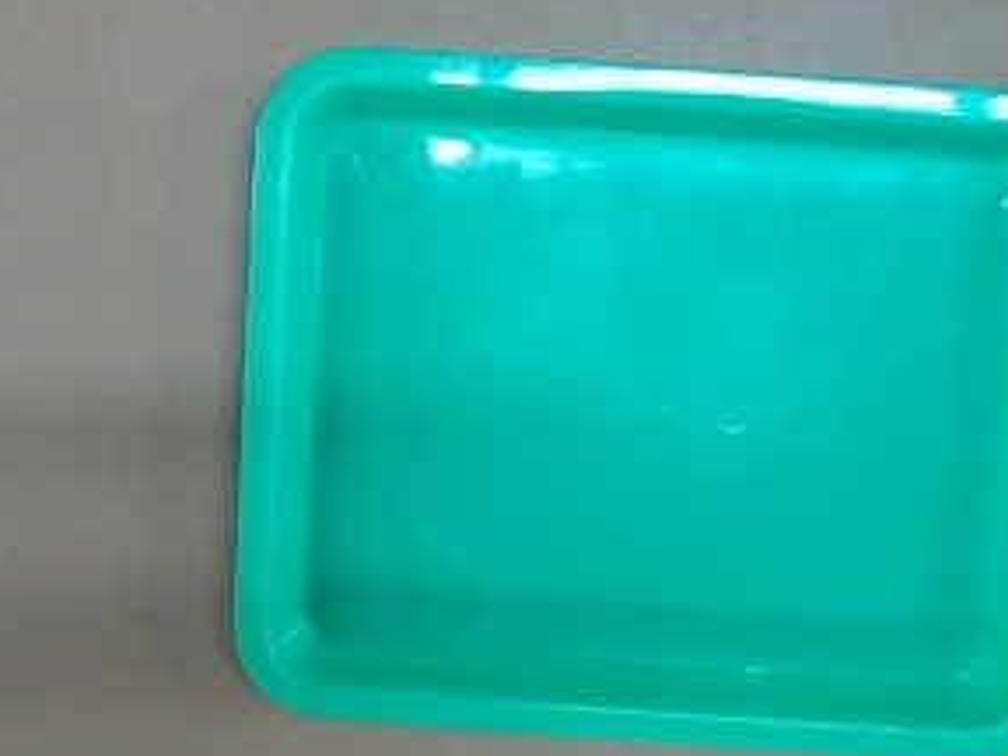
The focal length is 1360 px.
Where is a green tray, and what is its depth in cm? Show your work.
Location: (673, 390)
Edges: (655, 741), (701, 71)
Size in pixels = √((701 − 655)² + (741 − 71)²) = 672 px
Actual size ≈ 26.3 cm
Distance from the camera = focal length × actual size / size in pixels = 1360 × 26.3 / 672 = 53.2 cm
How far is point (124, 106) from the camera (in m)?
0.540
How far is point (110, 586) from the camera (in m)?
0.570
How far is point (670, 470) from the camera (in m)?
0.555
